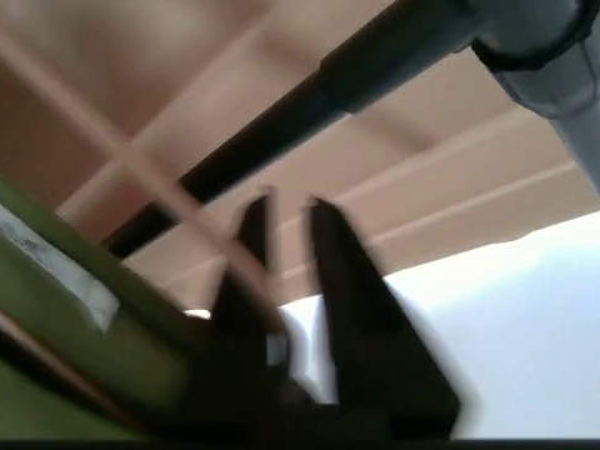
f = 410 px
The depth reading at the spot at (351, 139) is 22.0 inches.
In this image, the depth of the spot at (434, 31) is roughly 5.5 inches.
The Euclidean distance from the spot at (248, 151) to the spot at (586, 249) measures 31.5 inches.
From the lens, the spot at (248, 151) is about 7.3 inches away.
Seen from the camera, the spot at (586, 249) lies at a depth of 30.5 inches.
